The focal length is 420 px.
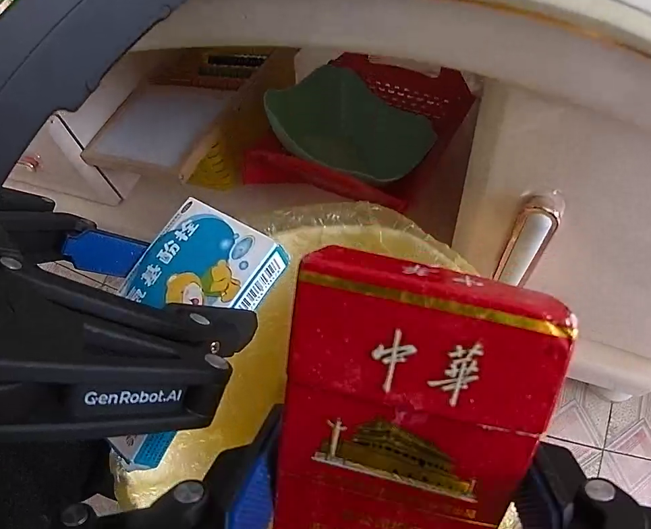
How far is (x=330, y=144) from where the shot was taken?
0.516 meters

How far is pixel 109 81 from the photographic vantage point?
0.478 meters

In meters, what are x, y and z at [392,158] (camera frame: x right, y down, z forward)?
(0.079, -0.131, 0.494)

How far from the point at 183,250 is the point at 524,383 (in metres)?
0.145

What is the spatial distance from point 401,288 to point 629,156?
0.191 m

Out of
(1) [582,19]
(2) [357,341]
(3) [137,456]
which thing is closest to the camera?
(2) [357,341]

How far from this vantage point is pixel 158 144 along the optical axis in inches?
17.98

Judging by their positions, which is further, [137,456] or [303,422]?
[137,456]

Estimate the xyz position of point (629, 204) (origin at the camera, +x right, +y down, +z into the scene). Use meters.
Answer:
(0.185, -0.043, 0.205)

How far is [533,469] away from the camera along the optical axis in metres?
0.074

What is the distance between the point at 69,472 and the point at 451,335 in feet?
0.976

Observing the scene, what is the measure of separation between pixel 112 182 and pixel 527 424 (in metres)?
0.618

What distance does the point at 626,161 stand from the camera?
0.181 m

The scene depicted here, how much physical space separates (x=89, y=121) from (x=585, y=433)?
0.774m

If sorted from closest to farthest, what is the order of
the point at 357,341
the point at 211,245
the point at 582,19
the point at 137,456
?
the point at 357,341
the point at 582,19
the point at 137,456
the point at 211,245

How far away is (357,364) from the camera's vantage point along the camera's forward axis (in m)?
0.083

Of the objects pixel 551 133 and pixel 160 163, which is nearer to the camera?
pixel 551 133

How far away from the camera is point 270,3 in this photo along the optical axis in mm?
150

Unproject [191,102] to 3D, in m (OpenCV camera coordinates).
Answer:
(-0.178, -0.210, 0.490)

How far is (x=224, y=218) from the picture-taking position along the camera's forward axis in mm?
178

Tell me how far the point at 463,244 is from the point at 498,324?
0.876ft

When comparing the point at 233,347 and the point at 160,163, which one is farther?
the point at 160,163

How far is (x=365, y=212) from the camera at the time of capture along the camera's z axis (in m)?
0.268
